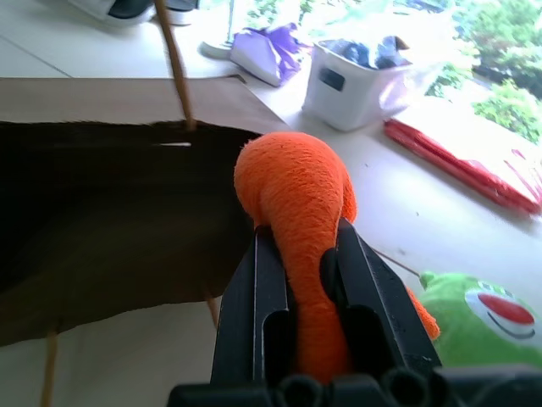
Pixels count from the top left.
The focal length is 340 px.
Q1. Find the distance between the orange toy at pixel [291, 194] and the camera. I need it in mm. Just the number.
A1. 80

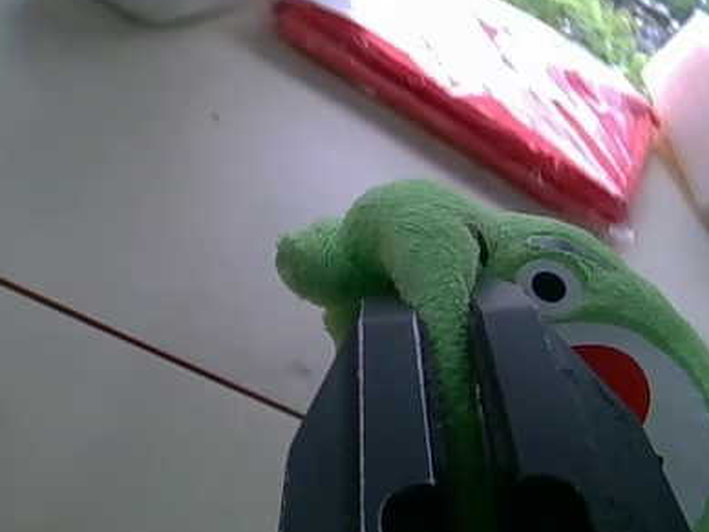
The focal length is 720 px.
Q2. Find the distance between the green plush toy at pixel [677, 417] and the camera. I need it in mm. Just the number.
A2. 107

